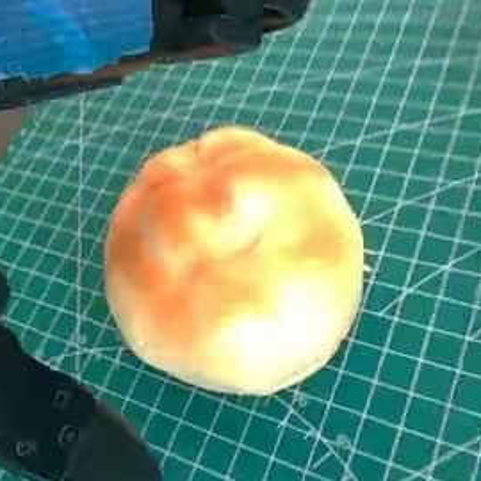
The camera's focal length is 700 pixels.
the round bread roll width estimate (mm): 75
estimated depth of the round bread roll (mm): 180
